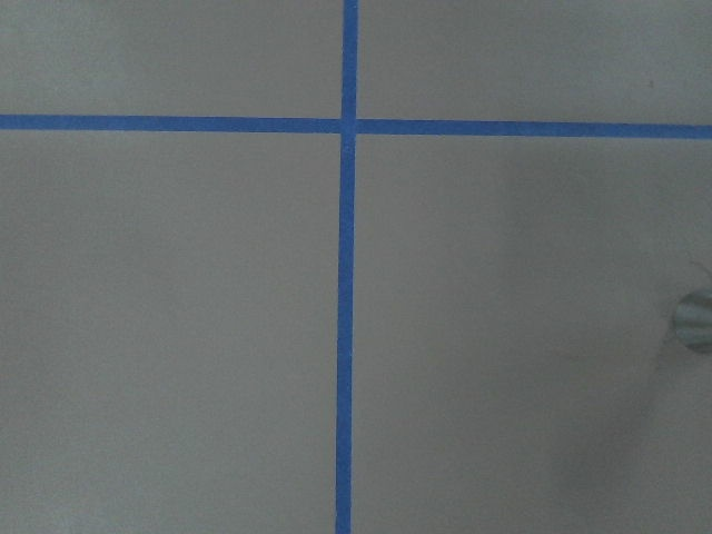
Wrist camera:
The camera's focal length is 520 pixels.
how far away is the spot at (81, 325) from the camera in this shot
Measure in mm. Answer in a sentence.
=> The z-distance from the camera to the spot at (81, 325) is 337 millimeters.
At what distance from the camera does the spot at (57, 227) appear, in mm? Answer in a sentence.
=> The distance from the camera to the spot at (57, 227) comes out to 339 millimeters.
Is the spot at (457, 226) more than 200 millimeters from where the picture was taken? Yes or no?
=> yes
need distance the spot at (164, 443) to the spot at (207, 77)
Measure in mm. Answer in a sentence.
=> The distance from the spot at (164, 443) to the spot at (207, 77) is 243 millimeters.
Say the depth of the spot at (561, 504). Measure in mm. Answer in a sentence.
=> From the viewpoint of this photo, the spot at (561, 504) is 339 millimeters away.
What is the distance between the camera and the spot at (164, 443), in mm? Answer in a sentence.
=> Looking through the camera, the spot at (164, 443) is about 336 millimeters away.
